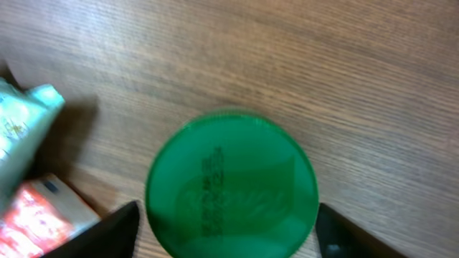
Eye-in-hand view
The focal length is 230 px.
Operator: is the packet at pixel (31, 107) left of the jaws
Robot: yes
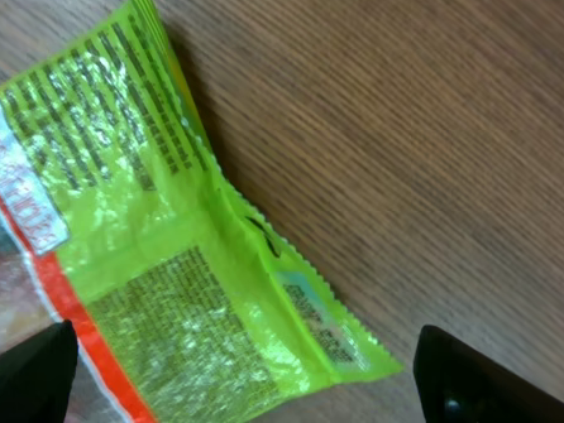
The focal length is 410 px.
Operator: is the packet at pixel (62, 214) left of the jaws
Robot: yes
